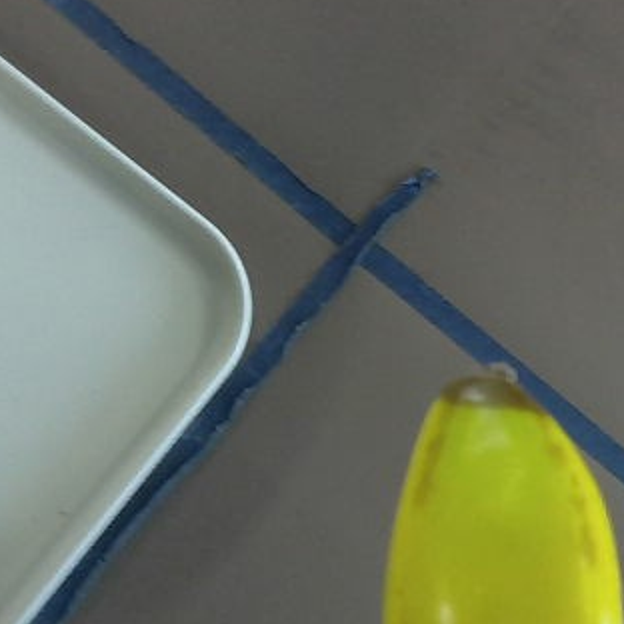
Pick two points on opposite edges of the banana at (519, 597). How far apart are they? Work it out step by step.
Actual size ≈ 3.9 cm
Endpoints: (384, 605), (620, 592)
Size in pixels = √((620 - 384)² + (605 - 592)²) = 236 px
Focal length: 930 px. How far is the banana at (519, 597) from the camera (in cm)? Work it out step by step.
Distance = focal length × actual size / size in pixels = 930 × 3.9 / 236 = 15.4 cm
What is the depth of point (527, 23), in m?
0.326
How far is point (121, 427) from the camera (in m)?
0.288
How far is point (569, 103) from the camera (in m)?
0.325
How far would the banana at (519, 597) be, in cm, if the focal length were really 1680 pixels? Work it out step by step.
Distance = focal length × actual size / size in pixels = 1680 × 3.9 / 236 = 27.8 cm
